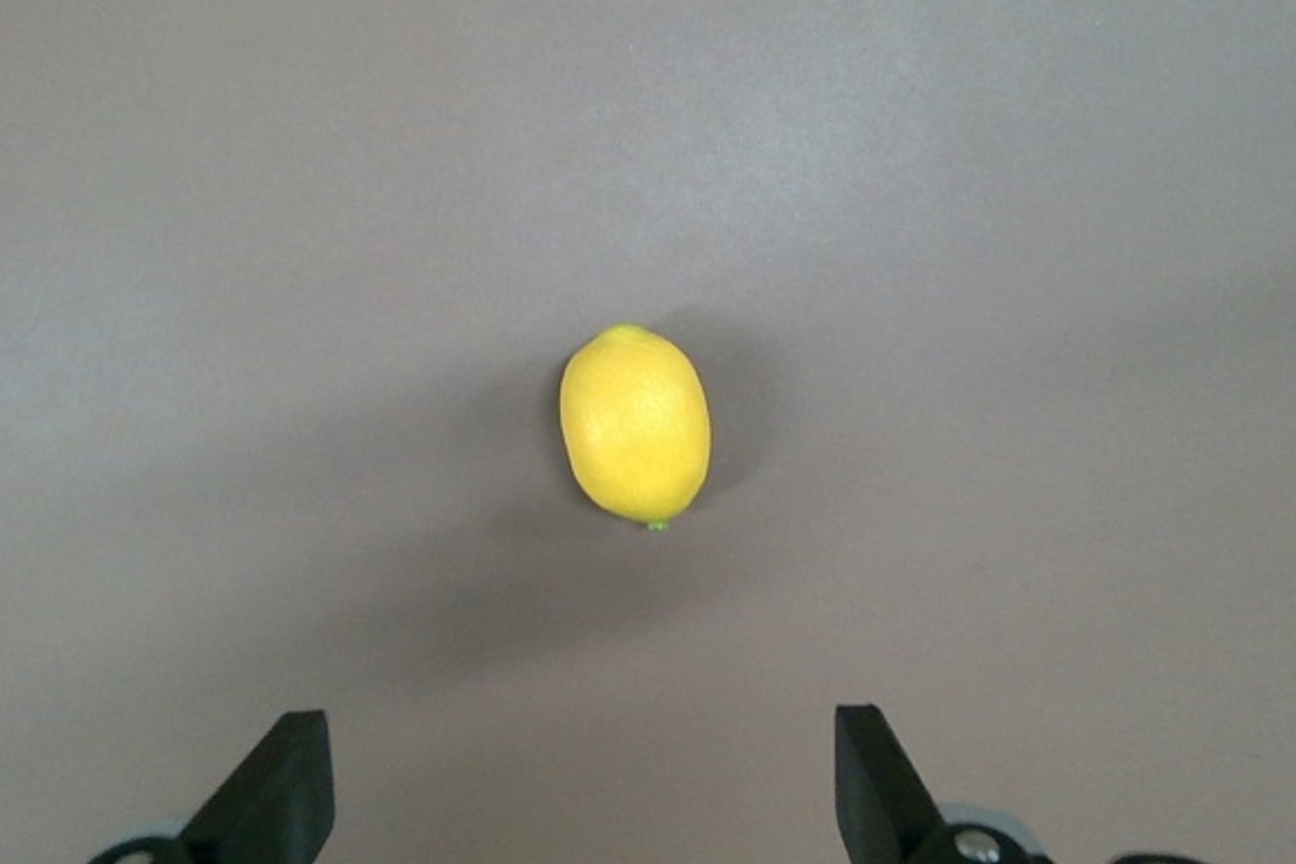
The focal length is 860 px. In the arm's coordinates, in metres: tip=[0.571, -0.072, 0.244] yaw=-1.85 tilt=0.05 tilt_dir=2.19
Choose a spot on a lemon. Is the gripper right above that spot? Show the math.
Lemon: pixel (632, 393)
Going straight down, the gripper lands at: (624, 476)
Error right in the image ~ 0.004 m
Error up in the image ~ 0.034 m
Image right, in the arm's axes = (cos(yaw), sin(yaw)) = (cos(-1.85), sin(-1.85)) = (-0.276, -0.961)
Image up, in the arm's axes = (-sin(yaw), cos(yaw)) = (0.961, -0.276)
Move = error right * image right + error up * image up = 0.004 * (-0.276, -0.961) + 0.034 * (0.961, -0.276) = (0.032, -0.013) m
New position = tip + move = (0.571, -0.072) + (0.032, -0.013) = (0.603, -0.085) m
Length of the move = sqrt(0.032**2 + (-0.013)**2) = 0.035 m
Lined up (within 0.02 m)? 0.035 >= 0.02, so no
